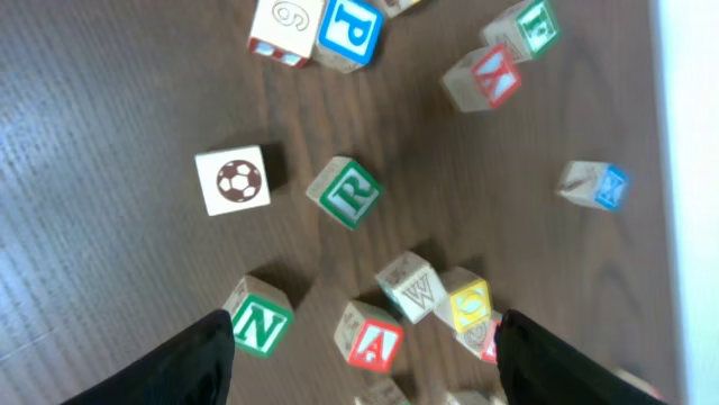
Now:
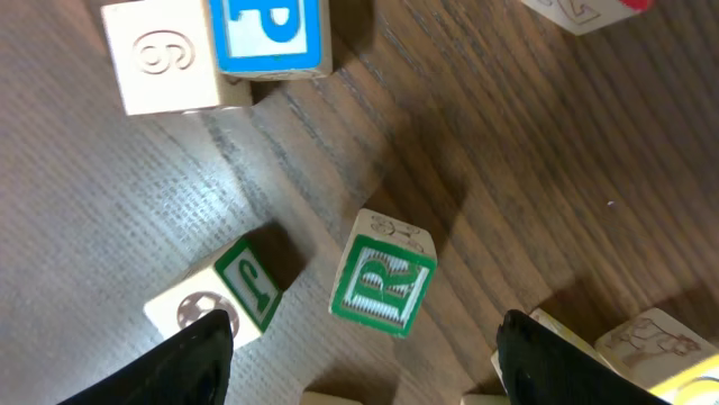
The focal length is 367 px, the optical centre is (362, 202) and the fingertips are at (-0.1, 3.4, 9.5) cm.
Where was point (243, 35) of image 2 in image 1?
[336, 30]
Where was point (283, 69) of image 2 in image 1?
[347, 57]
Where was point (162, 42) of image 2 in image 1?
[293, 10]
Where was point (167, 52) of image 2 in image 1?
[294, 17]
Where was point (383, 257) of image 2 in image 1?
[358, 177]
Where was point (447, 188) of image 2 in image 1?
[385, 164]
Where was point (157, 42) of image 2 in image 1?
[291, 9]
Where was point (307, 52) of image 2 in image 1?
[363, 56]
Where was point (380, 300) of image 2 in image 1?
[347, 201]
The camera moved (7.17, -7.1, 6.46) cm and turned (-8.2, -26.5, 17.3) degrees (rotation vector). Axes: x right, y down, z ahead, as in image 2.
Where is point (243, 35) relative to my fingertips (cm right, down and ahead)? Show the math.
Match in image 1: (336, 30)
Lens distortion: small
Corrected for the turn = (336, 30) rotated by (8.2, 26.5, -17.3) degrees = (448, -58)
Parallax in x = 448 - 243 = 205 px
Pixels from centre = 448 - 362 = 86 px
Depth = (focal length · move right - pixels from centre · move ahead) / parallax = (367 · 7.17 - 86 · 6.46) / 205 = (2631.39 - 555.56) / 205 = 2075.83 / 205 = 10.1 cm
Right of the camera = (x - centre x) · depth / focal length = (243 - 362) · 10.1 / 367 = -3.3 cm
Down from the camera = (y - centre y) · depth / focal length = (35 - 202) · 10.1 / 367 = -4.6 cm
Offset = (right, down, depth) - fingertips = (-3.3, -4.6, 10.1) - (-0.1, 3.4, 9.5) = (-3.2, -8.0, 0.6) cm
Between the fingers? no
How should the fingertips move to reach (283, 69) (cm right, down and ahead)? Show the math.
Match in image 1: (347, 57)
Lens distortion: small
Corrected for the turn = (347, 57) rotated by (8.2, 26.5, -17.3) degrees = (469, -35)
Parallax in x = 469 - 283 = 186 px
Pixels from centre = 469 - 362 = 107 px
Depth = (focal length · move right - pixels from centre · move ahead) / parallax = (367 · 7.17 - 107 · 6.46) / 186 = (2631.39 - 691.22) / 186 = 1940.17 / 186 = 10.4 cm
Right of the camera = (x - centre x) · depth / focal length = (283 - 362) · 10.4 / 367 = -2.2 cm
Down from the camera = (y - centre y) · depth / focal length = (69 - 202) · 10.4 / 367 = -3.8 cm
Offset = (right, down, depth) - fingertips = (-2.2, -3.8, 10.4) - (-0.1, 3.4, 9.5) = (-2.1, -7.2, 0.9) cm
Between the fingers? no
